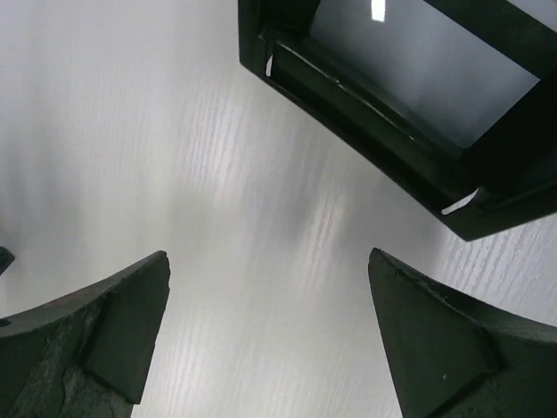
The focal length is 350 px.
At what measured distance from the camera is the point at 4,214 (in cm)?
26.7

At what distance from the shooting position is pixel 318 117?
144 mm

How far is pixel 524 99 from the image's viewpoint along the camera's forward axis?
0.462 ft

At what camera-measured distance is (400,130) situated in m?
0.13

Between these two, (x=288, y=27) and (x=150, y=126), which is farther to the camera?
(x=150, y=126)

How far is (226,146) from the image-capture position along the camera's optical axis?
0.19 m

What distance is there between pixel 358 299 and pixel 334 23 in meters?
0.14

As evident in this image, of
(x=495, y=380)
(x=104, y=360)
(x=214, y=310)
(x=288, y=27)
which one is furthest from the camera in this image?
(x=214, y=310)

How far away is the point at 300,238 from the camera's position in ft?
0.62

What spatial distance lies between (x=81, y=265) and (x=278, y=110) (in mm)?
184

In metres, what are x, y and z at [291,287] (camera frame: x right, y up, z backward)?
(0.008, -0.044, -0.198)

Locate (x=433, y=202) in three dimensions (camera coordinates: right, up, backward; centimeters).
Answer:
(5.9, 0.2, -13.3)

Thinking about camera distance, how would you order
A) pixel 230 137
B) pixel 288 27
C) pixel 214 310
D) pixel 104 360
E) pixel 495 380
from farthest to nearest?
pixel 214 310
pixel 230 137
pixel 288 27
pixel 104 360
pixel 495 380

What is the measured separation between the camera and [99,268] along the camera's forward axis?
24.5 centimetres

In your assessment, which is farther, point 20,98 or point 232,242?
point 20,98

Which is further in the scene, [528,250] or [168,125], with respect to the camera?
[168,125]

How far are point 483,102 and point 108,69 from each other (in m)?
0.20

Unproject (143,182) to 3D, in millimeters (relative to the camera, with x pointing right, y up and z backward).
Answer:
(-84, 17, -217)

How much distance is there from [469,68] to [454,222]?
6.9 cm

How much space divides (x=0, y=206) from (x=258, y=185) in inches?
8.54

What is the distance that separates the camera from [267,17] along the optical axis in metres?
0.13

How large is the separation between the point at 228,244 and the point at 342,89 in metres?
0.11

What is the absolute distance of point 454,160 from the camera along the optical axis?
0.413 ft
